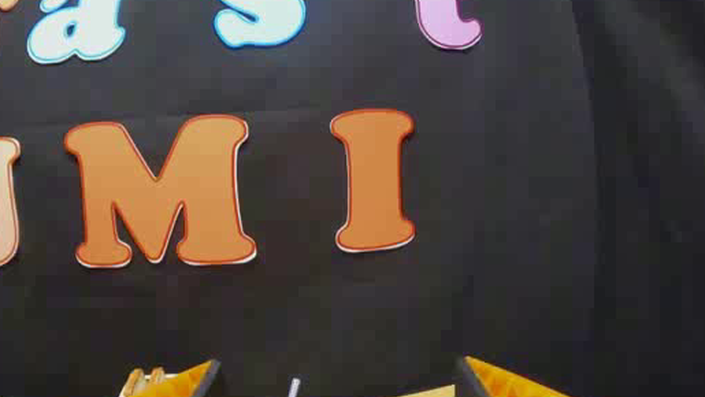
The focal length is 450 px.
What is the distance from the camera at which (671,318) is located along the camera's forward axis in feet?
2.394

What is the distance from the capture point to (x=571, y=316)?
0.905 m

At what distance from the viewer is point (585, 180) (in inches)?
35.69

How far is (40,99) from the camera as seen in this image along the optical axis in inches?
27.34

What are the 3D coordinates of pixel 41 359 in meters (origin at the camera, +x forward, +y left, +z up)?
(0.727, 0.656, -0.400)

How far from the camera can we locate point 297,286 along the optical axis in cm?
80.3

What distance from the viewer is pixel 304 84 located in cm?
78.9

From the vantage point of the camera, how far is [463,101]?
2.779 feet

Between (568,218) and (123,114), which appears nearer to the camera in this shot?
(123,114)

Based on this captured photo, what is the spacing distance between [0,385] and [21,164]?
1.973 feet

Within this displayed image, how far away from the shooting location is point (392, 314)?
837 mm

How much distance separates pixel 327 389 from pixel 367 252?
13.03 inches

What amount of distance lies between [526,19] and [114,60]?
0.867 metres

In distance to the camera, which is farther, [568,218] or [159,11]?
[568,218]

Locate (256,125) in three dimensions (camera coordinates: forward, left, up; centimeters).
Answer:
(77.7, 17.1, 14.9)

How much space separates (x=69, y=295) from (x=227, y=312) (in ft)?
1.069

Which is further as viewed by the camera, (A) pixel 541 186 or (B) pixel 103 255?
(A) pixel 541 186

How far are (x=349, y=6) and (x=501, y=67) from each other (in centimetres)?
34.3

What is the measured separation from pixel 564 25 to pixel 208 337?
1.092 meters

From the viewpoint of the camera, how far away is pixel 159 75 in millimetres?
739

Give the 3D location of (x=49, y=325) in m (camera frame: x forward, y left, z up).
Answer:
(0.728, 0.611, -0.302)
